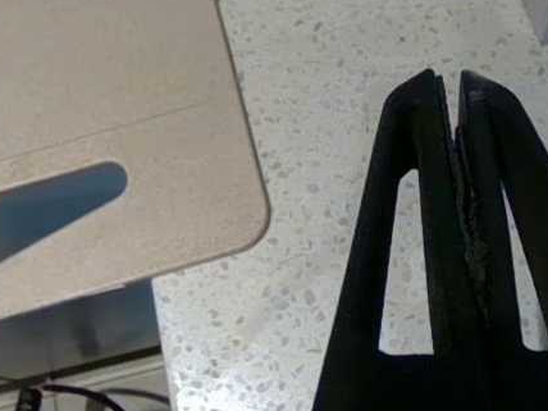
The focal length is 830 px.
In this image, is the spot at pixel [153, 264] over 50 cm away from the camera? No
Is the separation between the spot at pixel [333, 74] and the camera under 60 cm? Yes
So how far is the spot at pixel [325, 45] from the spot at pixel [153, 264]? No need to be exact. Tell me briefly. Around 11 cm.
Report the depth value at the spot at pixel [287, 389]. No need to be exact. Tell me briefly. The camera is 30 cm from the spot at pixel [287, 389].
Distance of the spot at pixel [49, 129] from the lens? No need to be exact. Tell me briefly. Its depth is about 34 cm.
